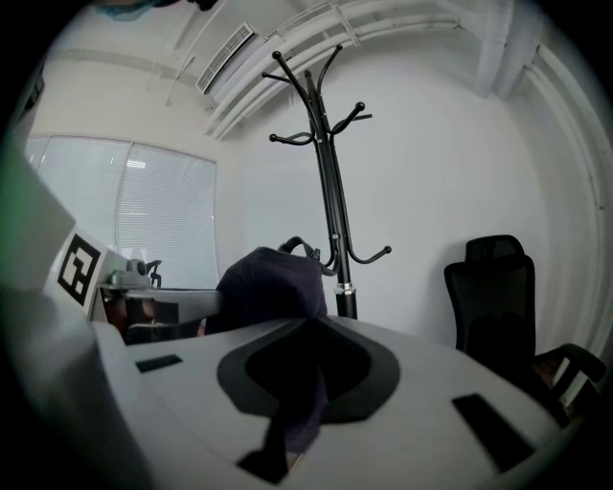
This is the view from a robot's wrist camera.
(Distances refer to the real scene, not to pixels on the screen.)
Point <401, 151> lies at a distance from point <257, 158> of about 1483 millimetres.
The range from the camera to point <257, 158> is 1504 millimetres.
The camera sees point <376, 168> at a depth of 827 millimetres.
In terms of distance to the camera, between point <420, 302> and point <242, 251> the larger belongs to point <242, 251>.
Point <401, 151> appears at a camera distance of 731 millimetres.
Out of point <199, 130> and point <305, 205>, the one further from the camera is point <199, 130>.
distance from point <376, 168> to point <305, 205> is roughly 592 millimetres
